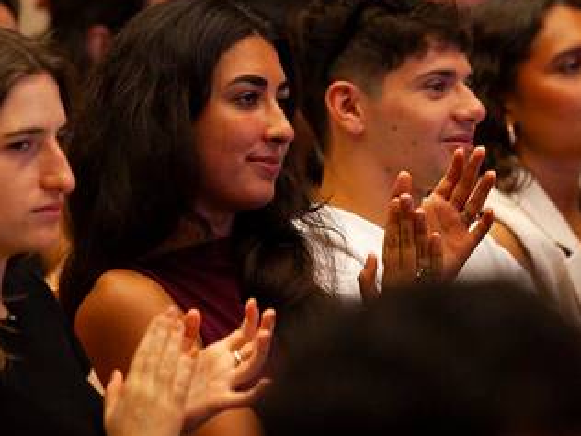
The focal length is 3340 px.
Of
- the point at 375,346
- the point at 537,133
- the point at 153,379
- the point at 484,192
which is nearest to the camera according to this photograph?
the point at 375,346

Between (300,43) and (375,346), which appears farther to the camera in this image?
(300,43)

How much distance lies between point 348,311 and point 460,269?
2.65m

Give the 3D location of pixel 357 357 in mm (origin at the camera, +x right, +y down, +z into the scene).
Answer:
(51, 106, 2524)

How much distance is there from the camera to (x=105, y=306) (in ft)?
16.2

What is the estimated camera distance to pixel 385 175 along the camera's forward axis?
19.4ft

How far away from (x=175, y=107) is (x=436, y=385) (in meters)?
2.70

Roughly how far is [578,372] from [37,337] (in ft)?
6.85

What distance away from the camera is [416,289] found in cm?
263

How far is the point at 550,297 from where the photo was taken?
5991 millimetres

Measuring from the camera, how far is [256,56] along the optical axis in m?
5.27

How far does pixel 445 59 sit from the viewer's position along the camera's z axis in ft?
19.5

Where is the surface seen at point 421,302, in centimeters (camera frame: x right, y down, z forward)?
(10, 7, 259)

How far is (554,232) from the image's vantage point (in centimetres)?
632

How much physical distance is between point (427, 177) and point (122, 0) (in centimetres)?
134

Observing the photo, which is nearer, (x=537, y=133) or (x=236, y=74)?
(x=236, y=74)

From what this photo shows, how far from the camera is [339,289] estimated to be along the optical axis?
5.44 meters

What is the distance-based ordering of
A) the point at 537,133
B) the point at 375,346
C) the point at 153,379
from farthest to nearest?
the point at 537,133
the point at 153,379
the point at 375,346

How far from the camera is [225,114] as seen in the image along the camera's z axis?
17.1 ft

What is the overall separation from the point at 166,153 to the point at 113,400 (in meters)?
0.86

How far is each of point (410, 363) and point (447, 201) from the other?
2.70 m

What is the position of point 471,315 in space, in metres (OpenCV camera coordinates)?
(0.14, 0.07, 2.55)

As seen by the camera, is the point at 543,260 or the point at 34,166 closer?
the point at 34,166
